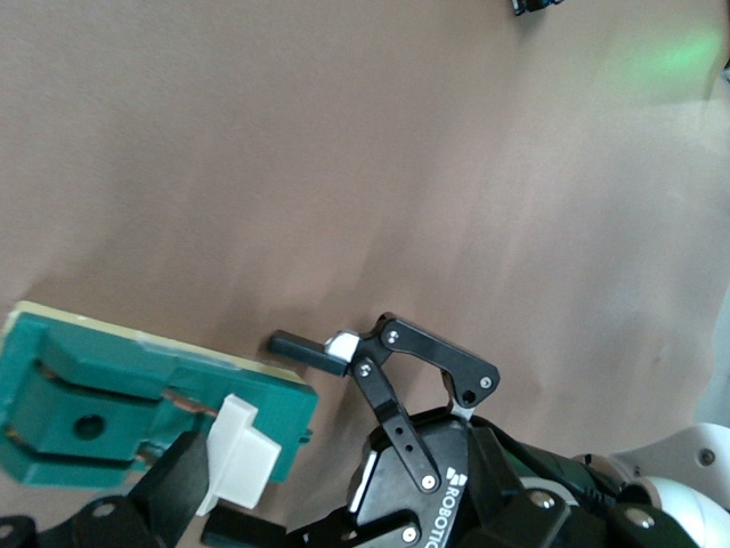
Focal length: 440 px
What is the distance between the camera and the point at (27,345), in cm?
14.0

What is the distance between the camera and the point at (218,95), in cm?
18.3

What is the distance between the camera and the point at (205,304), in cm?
19.6

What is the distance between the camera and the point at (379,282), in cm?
24.6

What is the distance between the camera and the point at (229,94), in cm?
18.5

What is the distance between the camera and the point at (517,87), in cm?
27.7

